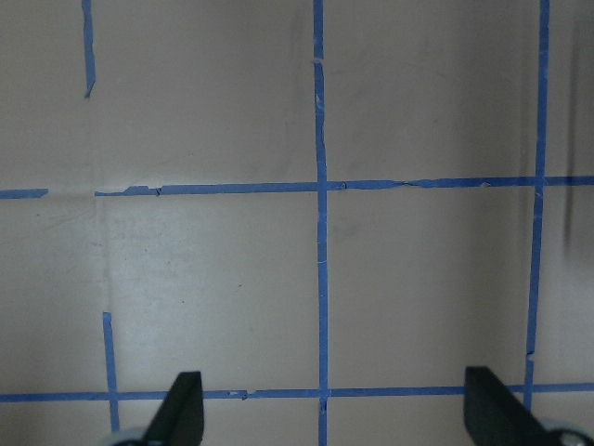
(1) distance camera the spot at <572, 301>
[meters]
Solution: approximately 0.488 m
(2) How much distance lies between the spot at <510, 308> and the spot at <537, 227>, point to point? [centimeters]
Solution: approximately 9.7 cm
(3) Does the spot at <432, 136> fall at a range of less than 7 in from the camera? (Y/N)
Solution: N
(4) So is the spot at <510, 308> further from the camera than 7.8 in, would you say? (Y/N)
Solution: Y
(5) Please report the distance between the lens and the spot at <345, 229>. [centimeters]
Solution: approximately 47.8 cm
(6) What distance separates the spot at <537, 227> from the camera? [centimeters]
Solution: approximately 47.7 cm
